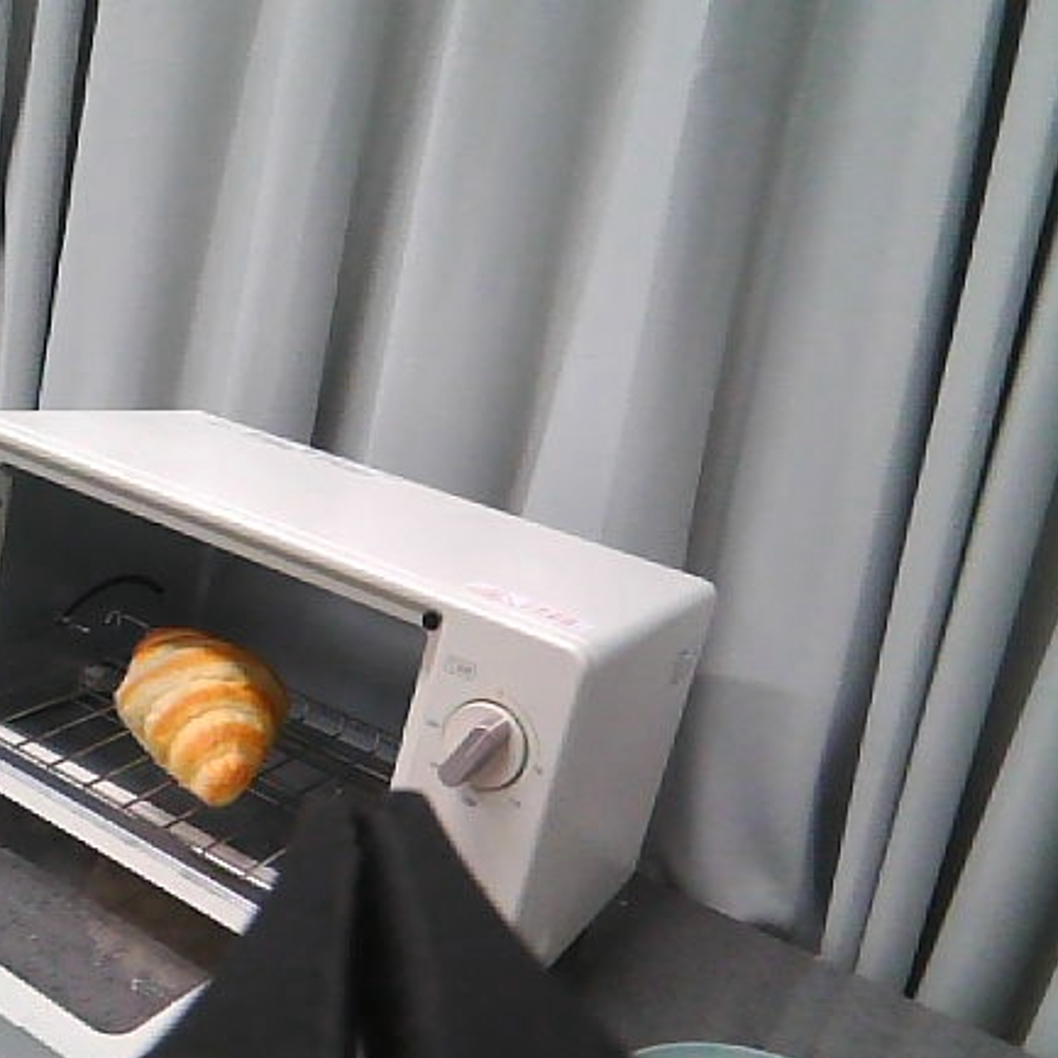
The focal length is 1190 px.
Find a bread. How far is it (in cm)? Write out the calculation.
Pixel: (204, 707)
Opposite edges: (164, 769), (232, 644)
Size in the image = sqrt((232 - 164)**2 + (769 - 644)**2) = 142 px
Physical size ~ 7.2 cm
Depth = focal length * physical size / size in the image = 1190 * 7.2 / 142 = 60.3 cm
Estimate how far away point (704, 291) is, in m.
0.722
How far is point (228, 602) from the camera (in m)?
0.801
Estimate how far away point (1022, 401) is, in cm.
63.6
